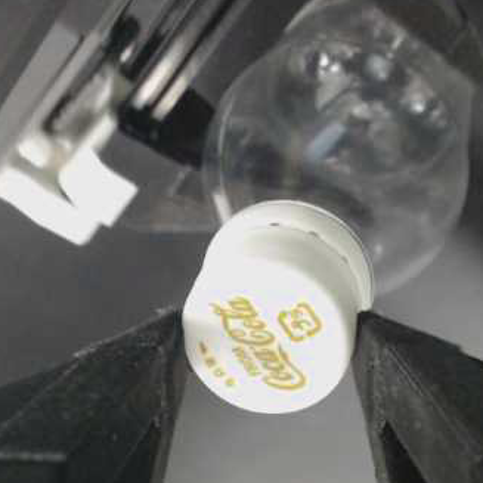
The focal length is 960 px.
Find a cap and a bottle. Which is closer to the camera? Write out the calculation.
Cap: pixel (282, 288), depth ~ 15.6 cm
Bottle: pixel (334, 170), depth ~ 22.2 cm
Depths: 15.6 < 22.2
Closer: cap
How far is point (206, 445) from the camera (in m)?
0.41
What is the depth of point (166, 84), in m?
0.26
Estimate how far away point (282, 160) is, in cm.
22.2
